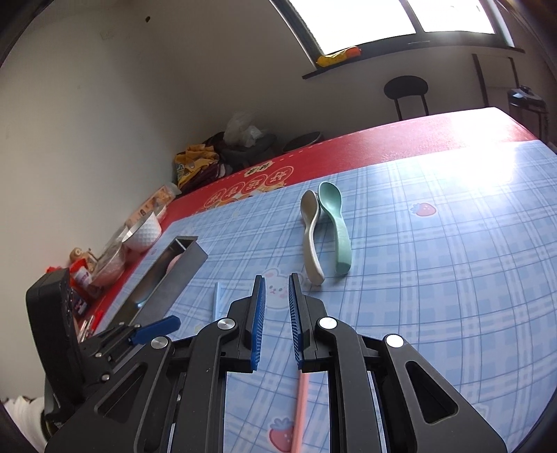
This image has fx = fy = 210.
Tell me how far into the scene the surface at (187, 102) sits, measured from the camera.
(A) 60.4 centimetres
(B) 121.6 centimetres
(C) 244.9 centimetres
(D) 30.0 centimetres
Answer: B
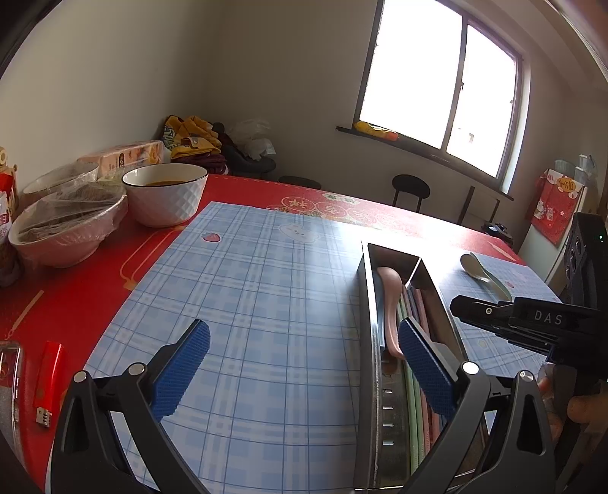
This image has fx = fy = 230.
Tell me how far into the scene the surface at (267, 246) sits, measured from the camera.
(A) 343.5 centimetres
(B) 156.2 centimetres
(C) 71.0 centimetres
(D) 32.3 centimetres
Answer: D
